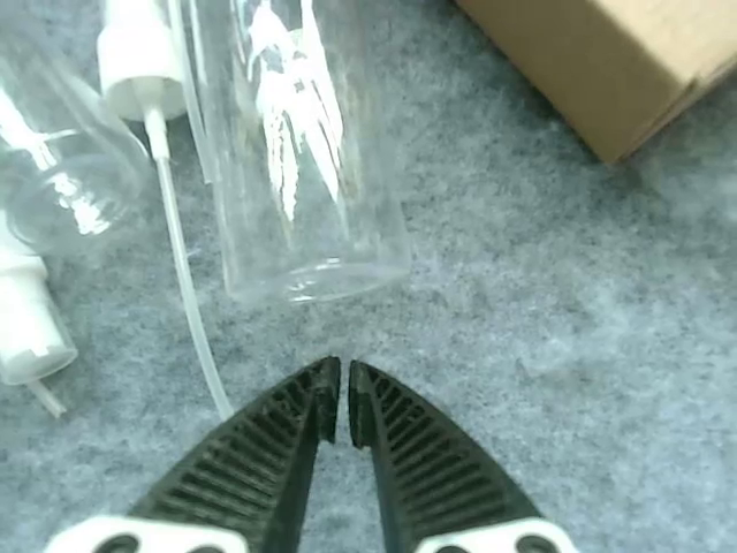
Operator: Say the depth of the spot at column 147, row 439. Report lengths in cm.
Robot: 13.9 centimeters
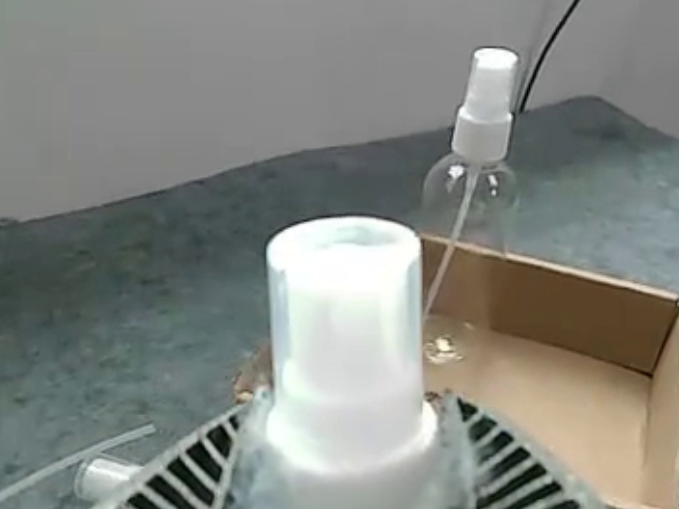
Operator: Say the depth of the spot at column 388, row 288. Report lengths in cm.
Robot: 10.7 centimeters
